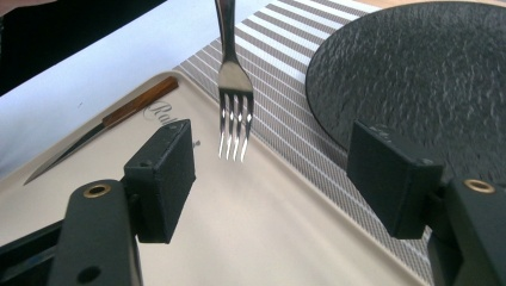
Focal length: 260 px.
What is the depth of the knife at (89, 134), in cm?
29.3
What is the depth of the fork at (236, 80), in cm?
15.9
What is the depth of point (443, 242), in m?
0.07
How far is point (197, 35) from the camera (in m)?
0.39
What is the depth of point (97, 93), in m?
0.36
